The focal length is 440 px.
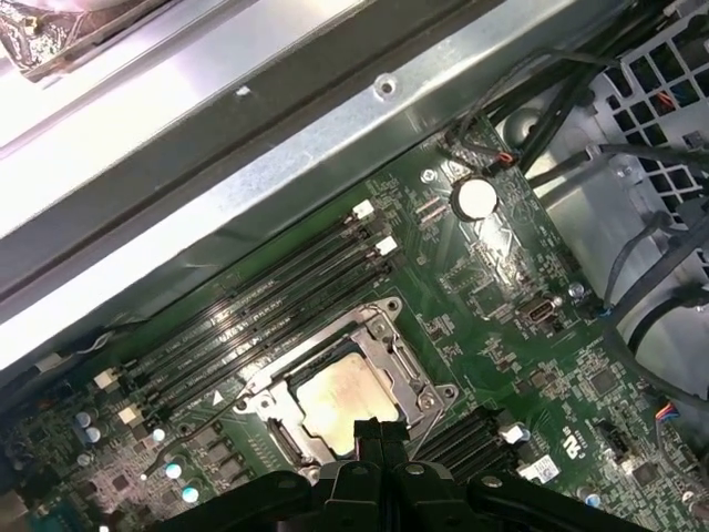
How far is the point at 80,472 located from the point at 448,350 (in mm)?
205

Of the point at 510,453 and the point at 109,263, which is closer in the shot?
the point at 109,263

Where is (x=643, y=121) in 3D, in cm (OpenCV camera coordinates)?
(15.1, -7.8, 22.6)

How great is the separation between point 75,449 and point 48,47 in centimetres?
21.7

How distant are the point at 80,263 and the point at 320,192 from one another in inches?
5.25

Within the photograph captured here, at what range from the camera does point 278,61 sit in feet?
0.254

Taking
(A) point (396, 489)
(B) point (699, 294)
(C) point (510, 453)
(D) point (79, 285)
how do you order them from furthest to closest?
(B) point (699, 294)
(C) point (510, 453)
(A) point (396, 489)
(D) point (79, 285)

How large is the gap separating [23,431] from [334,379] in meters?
0.164

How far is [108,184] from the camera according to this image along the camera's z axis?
0.251ft

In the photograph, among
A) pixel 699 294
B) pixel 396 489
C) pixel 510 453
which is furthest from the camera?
pixel 699 294

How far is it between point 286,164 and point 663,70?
0.209 m

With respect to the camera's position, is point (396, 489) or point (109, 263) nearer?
point (109, 263)

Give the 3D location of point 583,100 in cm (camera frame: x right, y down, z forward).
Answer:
(13.2, -9.9, 25.0)

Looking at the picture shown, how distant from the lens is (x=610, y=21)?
230 millimetres

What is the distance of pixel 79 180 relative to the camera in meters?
0.246

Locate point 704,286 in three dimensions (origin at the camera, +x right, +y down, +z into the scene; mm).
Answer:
(204, 9, 253)

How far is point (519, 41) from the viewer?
0.083m

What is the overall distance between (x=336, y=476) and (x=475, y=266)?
6.02 inches

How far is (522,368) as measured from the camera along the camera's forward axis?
0.786 feet

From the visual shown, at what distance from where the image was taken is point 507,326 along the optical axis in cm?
23.8

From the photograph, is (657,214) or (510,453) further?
(657,214)

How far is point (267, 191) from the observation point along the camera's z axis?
80 millimetres

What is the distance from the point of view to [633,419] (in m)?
0.244
